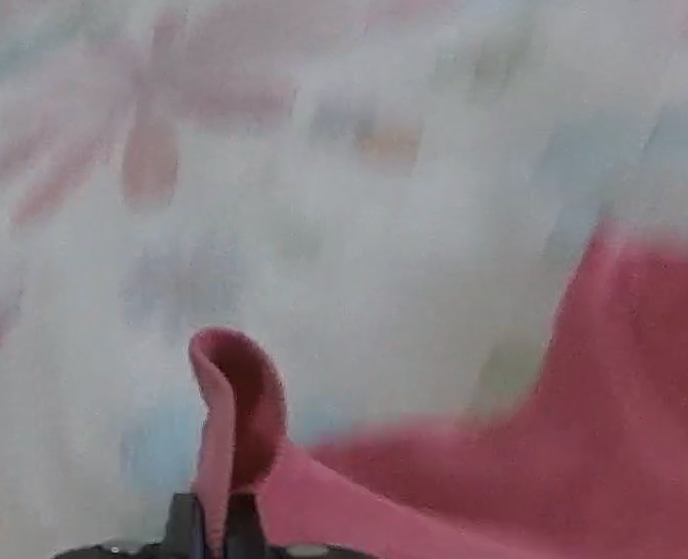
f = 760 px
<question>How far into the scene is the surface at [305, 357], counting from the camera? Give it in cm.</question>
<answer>38.9</answer>
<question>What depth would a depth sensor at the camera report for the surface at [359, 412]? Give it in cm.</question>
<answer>35.9</answer>
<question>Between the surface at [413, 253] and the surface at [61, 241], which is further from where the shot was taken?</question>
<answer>surface at [61, 241]</answer>
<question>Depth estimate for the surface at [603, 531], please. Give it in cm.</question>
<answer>26.9</answer>
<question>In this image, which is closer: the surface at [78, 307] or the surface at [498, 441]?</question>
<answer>surface at [498, 441]</answer>
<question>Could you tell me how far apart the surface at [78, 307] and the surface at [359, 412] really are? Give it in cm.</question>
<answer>21.0</answer>
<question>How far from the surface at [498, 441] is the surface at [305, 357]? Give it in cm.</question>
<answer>11.6</answer>
